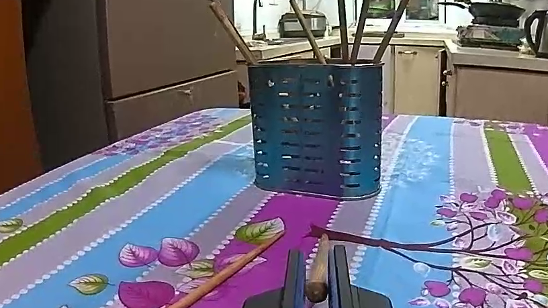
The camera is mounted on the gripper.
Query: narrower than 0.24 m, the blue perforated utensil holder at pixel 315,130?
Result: yep
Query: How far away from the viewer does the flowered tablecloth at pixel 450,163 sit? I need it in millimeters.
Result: About 521 mm.
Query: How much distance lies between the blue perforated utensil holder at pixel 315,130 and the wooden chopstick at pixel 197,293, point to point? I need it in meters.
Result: The distance is about 0.211 m.
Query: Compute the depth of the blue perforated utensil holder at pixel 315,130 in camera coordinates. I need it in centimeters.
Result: 42.5 cm or so.
